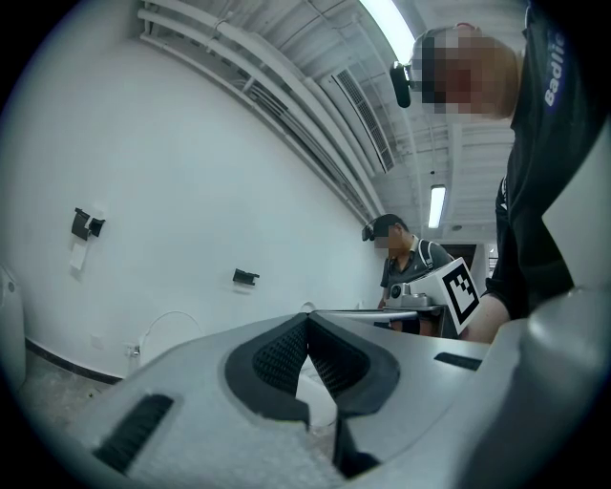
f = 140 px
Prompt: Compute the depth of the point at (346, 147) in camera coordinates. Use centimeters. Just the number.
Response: 133.5

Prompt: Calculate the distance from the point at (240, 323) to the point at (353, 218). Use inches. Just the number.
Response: 91.6

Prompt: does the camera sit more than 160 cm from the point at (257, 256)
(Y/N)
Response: N

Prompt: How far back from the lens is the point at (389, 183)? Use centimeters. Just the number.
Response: 203.8

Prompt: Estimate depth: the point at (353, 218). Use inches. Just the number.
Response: 99.1

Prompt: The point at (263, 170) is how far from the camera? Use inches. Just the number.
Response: 48.1

